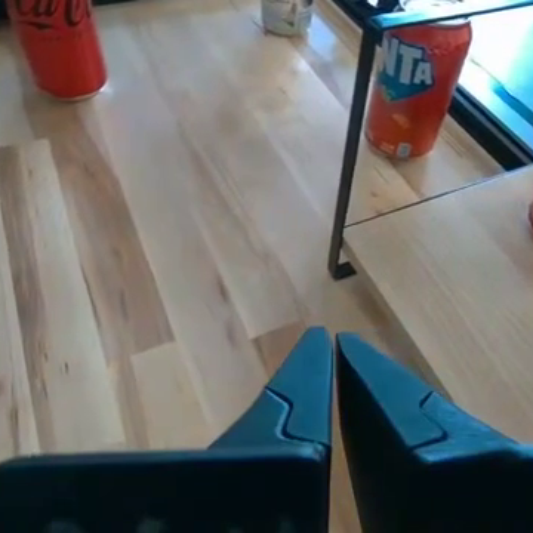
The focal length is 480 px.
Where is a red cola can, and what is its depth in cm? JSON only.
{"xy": [54, 22], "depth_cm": 38.2}
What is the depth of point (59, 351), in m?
0.299
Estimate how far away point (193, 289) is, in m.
0.335
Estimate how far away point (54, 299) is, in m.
0.321
